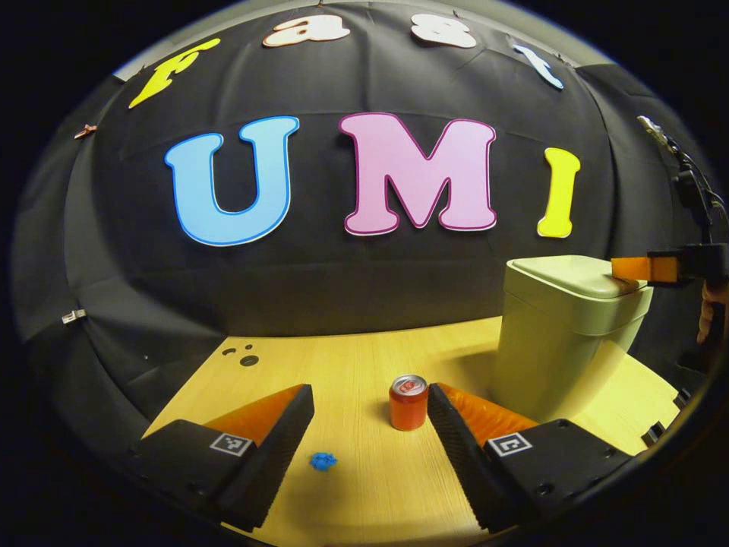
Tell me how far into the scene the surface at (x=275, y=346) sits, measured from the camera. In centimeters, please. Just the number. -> 63.0
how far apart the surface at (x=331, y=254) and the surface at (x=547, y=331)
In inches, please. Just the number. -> 17.8
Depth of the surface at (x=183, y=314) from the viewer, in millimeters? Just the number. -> 567
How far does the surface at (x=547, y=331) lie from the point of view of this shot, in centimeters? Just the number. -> 22.1
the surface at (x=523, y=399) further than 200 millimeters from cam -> Yes.
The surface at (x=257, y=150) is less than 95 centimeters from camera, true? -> Yes.
